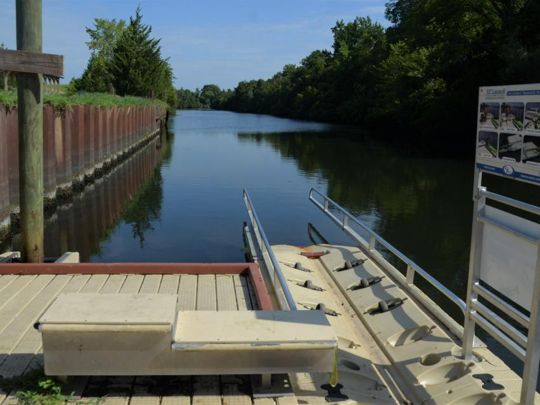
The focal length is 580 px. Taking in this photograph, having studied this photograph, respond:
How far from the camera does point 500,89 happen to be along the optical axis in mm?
4773

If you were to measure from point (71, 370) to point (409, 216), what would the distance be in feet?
45.5

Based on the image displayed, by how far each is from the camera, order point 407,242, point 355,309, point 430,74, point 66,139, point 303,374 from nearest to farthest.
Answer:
point 303,374
point 355,309
point 407,242
point 66,139
point 430,74

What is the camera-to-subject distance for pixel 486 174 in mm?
27651

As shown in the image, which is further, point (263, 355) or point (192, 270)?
point (192, 270)

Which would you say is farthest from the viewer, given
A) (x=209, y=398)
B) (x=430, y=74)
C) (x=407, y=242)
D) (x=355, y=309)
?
(x=430, y=74)

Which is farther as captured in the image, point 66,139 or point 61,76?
point 66,139

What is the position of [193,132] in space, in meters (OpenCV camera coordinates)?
(-7.41, -6.85, 56.18)

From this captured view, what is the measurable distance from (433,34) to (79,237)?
1406 inches

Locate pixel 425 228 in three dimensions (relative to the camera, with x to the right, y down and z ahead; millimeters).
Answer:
(3996, 682, 14939)

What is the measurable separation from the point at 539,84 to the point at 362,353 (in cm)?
331

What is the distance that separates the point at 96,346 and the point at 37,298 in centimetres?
217

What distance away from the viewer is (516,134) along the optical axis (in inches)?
180

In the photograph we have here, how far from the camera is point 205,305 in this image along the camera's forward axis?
5533 mm

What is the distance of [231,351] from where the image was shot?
12.3 feet

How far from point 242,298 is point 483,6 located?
3906cm

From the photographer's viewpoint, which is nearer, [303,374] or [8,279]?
[303,374]

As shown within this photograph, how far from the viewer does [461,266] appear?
11578 mm

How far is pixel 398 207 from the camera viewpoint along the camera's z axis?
17806mm

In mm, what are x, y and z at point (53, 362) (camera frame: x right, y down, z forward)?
(-1364, 1008, 3623)

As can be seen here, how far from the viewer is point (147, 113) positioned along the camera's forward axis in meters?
43.3

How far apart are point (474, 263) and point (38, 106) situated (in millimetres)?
5076

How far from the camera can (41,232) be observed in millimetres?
7140
